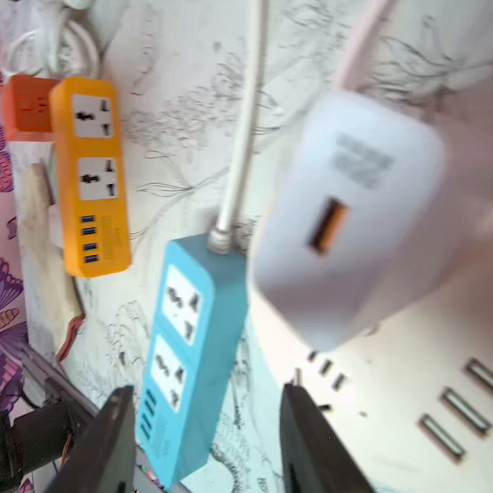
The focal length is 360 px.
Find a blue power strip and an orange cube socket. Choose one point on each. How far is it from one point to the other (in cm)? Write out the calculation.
Blue power strip: pixel (202, 294), depth ~ 20.1 cm
Orange cube socket: pixel (27, 90), depth ~ 41.0 cm
Difference across the image ~ 25.9 cm
Depth difference = 41.0 - 20.1 = 20.9 cm
Straight-line distance = sqrt(difference across the image**2 + depth difference**2) = sqrt(25.9**2 + 20.9**2) = 33.3 cm
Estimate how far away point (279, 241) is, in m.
0.09
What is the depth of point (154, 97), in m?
0.28
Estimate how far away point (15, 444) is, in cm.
42.4
